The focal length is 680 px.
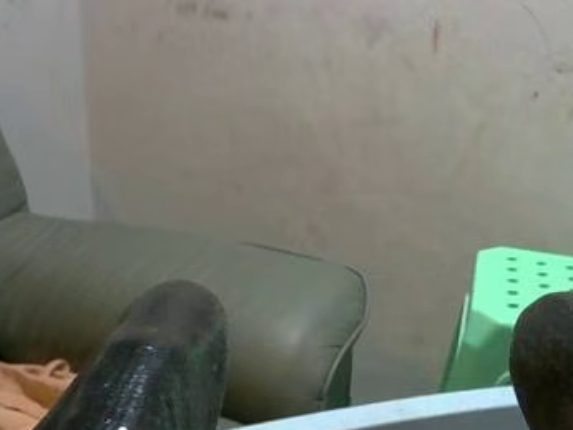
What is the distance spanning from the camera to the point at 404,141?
1114 millimetres

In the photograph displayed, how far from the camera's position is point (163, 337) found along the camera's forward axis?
0.255 feet

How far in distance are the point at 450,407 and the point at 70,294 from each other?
1.866 feet

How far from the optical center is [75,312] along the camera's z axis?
871 millimetres

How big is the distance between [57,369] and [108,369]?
841 mm

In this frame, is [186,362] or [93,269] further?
[93,269]

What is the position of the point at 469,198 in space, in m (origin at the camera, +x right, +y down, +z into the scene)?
(0.298, -0.025, 1.077)

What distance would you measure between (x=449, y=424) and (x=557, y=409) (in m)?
0.428

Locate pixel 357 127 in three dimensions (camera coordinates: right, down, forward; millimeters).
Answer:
(123, -148, 1152)

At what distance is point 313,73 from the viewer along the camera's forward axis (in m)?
1.176

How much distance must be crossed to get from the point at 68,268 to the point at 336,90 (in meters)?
0.535

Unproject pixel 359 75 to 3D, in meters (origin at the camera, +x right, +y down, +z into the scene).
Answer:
(0.123, -0.230, 1.129)

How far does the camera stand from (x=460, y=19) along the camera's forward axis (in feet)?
3.348

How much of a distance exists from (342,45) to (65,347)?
25.56 inches

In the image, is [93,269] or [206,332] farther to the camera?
[93,269]

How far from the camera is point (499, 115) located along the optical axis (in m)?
1.022

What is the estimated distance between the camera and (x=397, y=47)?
1.083 metres

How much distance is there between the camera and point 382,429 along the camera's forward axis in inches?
18.39

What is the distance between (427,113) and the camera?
1080 millimetres

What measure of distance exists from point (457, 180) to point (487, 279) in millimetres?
281
